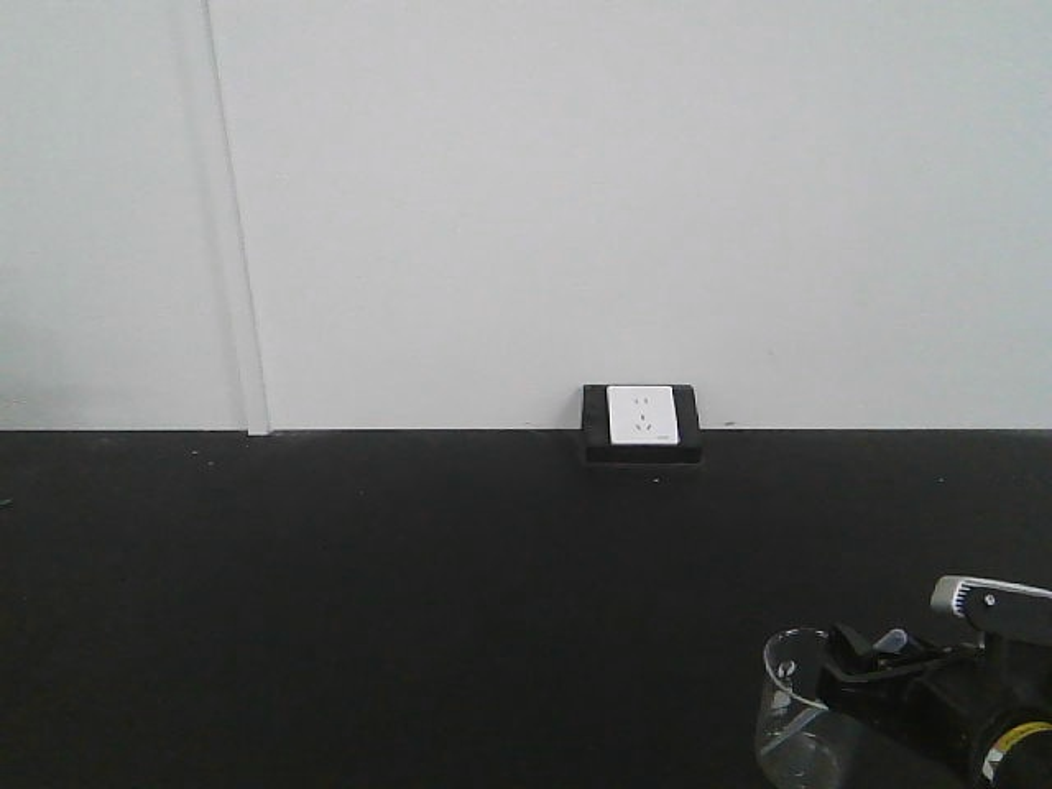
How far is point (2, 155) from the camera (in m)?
0.939
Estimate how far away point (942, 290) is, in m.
1.030
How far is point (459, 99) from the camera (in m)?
0.924
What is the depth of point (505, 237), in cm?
99.4
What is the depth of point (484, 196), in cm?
97.6
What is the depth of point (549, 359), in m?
1.067
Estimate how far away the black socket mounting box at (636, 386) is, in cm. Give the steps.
Physical span ~ 14.3 cm
Opposite edges: (582, 387), (691, 385)
Apparent span = sqrt((691 - 582)**2 + (387 - 385)**2) = 109 px
Focal length ~ 810 px
Depth = focal length * physical span / apparent span = 810 * 14.3 / 109 = 106.3 cm
